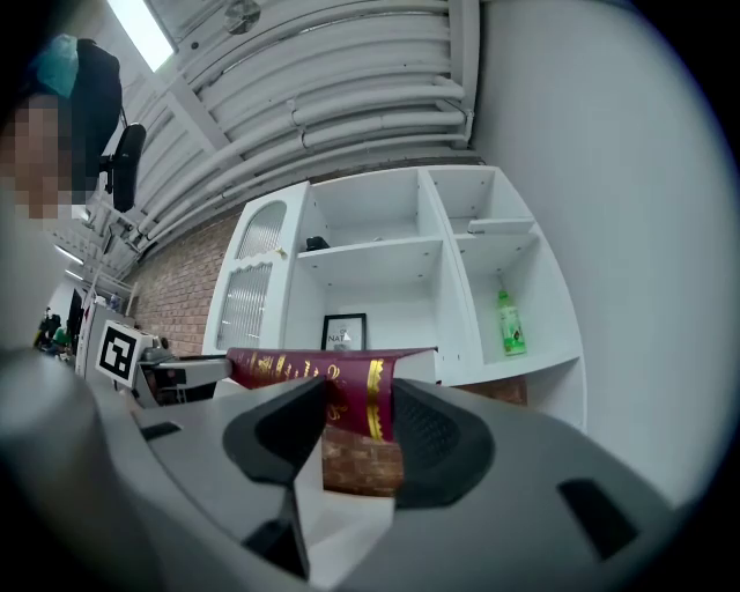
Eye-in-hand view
the spot at (420, 386) z-depth (centimetres): 9
the spot at (328, 189) z-depth (centimetres): 57
the spot at (451, 185) z-depth (centimetres): 53
the spot at (212, 215) z-depth (centimetres): 127
the spot at (453, 315) z-depth (centimetres): 38
the spot at (482, 298) z-depth (centimetres): 54
distance from camera to the spot at (362, 438) (centimetres): 52
the spot at (451, 185) ↔ the spot at (453, 315) distance (centimetres): 48
